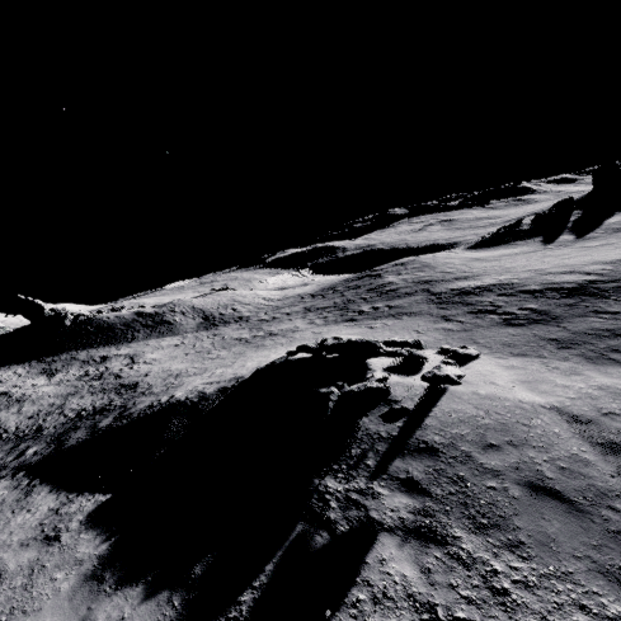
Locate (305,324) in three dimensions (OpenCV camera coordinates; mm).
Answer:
(-192, 884, 24644)

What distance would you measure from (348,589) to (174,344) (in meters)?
26.9

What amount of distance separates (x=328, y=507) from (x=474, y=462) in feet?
10.2

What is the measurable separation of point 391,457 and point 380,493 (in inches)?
40.2

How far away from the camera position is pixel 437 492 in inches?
295

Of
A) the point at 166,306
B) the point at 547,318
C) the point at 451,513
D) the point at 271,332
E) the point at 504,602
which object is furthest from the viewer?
the point at 166,306

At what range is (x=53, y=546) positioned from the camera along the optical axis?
8.79m

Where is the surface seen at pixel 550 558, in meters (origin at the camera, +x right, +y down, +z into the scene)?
(3.74, 3.86, 5.93)

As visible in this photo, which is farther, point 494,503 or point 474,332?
point 474,332

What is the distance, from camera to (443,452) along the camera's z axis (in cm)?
840

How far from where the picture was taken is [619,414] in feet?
27.2

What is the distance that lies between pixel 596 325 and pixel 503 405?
6.27 meters

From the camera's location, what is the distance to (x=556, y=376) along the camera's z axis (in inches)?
410

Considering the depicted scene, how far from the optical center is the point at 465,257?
3283 cm

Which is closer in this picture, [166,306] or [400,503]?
[400,503]

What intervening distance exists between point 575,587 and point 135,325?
36.6 m

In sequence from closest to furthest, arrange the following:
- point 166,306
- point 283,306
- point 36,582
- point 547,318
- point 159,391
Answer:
point 36,582 → point 547,318 → point 159,391 → point 283,306 → point 166,306

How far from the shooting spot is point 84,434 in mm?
14638

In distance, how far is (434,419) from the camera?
371 inches

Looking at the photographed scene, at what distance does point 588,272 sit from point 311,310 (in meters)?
17.0

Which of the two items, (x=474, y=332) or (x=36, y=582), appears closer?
(x=36, y=582)

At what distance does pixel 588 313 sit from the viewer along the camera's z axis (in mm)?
13962

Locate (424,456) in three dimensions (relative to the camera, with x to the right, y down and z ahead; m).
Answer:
(2.46, 3.12, 8.41)
